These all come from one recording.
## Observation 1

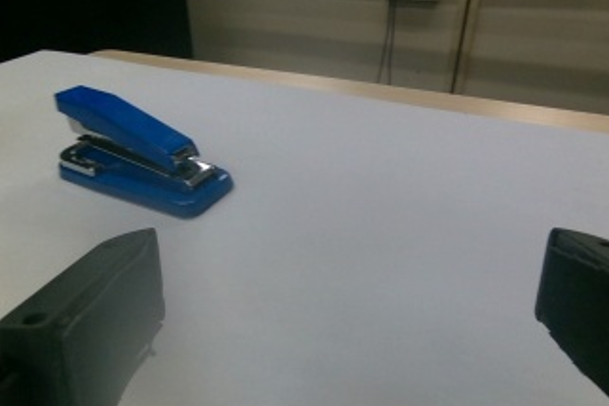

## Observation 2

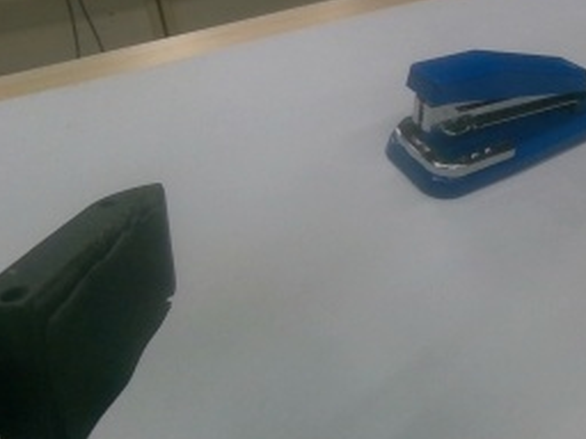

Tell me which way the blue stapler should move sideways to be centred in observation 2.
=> left
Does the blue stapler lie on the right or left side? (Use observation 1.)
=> left
